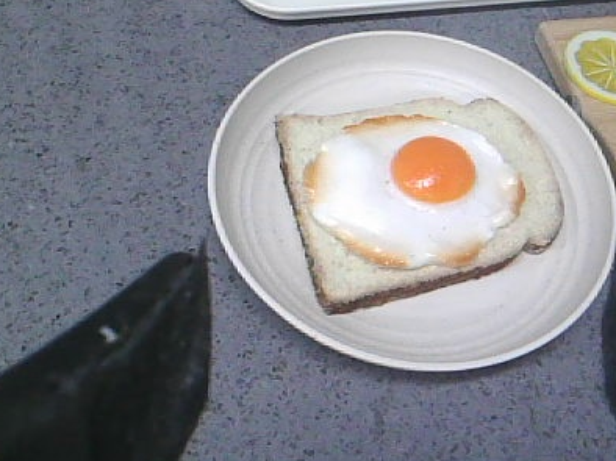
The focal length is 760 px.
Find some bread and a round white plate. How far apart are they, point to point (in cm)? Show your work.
Bread: at (349, 282), depth ≈ 33.7 cm
Round white plate: at (488, 321), depth ≈ 35.0 cm
Gap across the image ≈ 6.6 cm
Depth gap = 35.0 − 33.7 = 1.3 cm
Straight-line distance = √(gap across the image² + depth gap²) = √(6.6² + 1.3²) = 6.7 cm
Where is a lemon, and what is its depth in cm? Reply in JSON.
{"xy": [613, 67], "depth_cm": 46.2}
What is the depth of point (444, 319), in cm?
34.9
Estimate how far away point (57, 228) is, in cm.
35.1
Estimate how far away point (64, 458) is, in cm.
7.2
